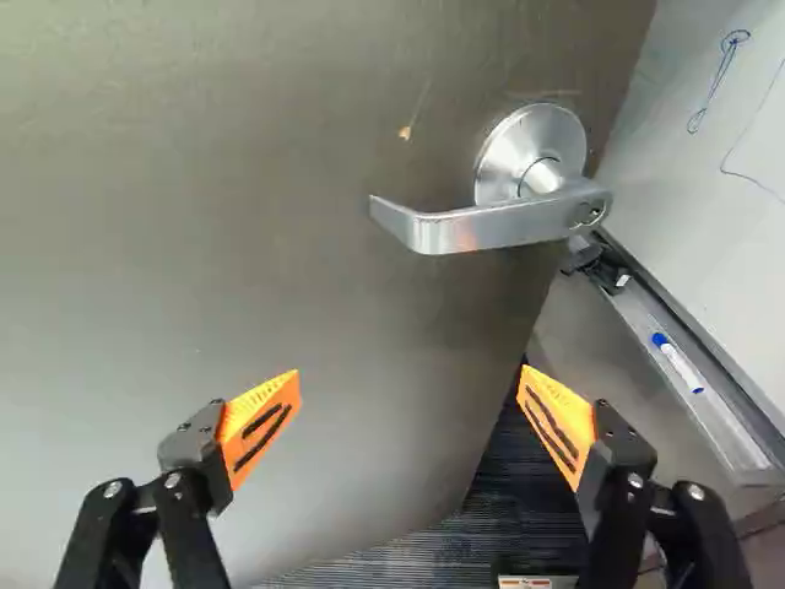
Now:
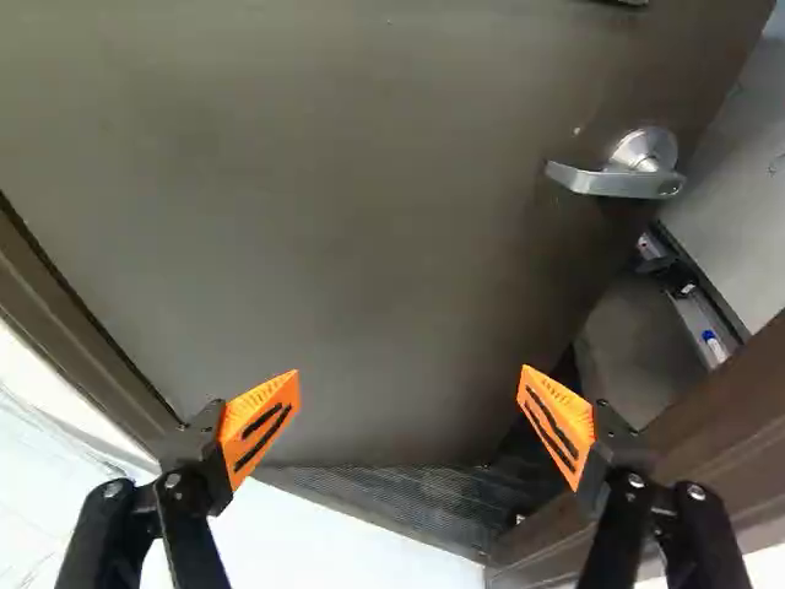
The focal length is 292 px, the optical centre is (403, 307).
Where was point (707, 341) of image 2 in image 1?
[660, 347]
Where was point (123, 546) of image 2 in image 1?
on the gripper
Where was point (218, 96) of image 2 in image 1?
out of view
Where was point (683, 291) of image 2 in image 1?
[618, 284]
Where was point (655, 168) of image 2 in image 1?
[556, 181]
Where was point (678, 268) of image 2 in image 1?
[608, 257]
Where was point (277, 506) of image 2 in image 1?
out of view
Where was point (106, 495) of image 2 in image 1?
on the gripper
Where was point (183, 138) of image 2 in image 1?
out of view
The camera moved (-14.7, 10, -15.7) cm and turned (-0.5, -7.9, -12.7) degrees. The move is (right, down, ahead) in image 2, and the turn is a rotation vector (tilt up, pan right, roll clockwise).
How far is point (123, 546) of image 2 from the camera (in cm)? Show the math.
Same point in image 1: it moves with the camera, so can't triangulate
Depth by eye ≈ 9.2 cm
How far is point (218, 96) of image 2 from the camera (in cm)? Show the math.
Same point in image 1: out of view, so can't triangulate
Depth by eye ≈ 29.0 cm
